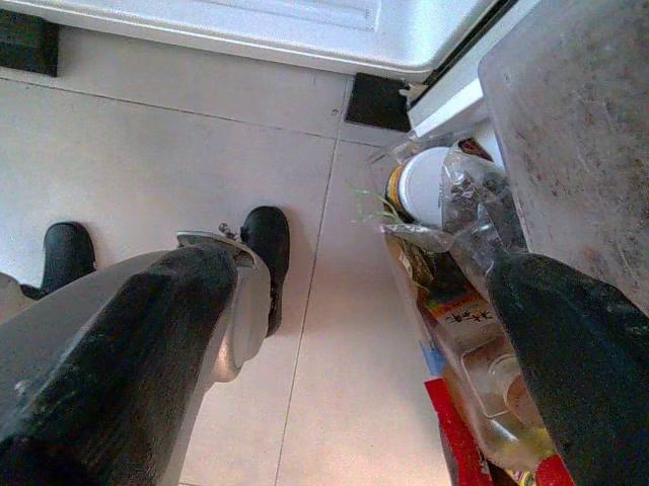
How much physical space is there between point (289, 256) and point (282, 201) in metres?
0.09

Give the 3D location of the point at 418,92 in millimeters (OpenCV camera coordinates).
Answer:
(117, -182, 520)

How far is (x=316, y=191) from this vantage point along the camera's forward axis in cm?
63.5

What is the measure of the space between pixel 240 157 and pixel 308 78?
0.15m

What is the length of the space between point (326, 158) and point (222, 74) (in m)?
0.19

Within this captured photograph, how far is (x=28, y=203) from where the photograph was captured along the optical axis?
0.61 metres

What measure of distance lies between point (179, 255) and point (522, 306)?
0.07 metres

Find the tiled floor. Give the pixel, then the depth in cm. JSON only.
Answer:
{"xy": [153, 151], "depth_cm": 61.1}

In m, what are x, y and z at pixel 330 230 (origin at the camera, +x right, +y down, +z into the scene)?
(0.006, -0.010, 0.644)

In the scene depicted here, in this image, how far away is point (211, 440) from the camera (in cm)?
66.8

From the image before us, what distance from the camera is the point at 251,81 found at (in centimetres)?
60.4

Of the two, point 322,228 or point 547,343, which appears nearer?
point 547,343

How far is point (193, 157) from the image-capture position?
2.017 feet

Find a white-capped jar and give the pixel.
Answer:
(432, 187)

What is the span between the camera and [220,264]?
0.317ft

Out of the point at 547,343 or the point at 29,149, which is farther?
the point at 29,149

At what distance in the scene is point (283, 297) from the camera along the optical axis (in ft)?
2.16

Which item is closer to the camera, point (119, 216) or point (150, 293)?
point (150, 293)

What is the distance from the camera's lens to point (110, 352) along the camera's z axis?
0.197ft
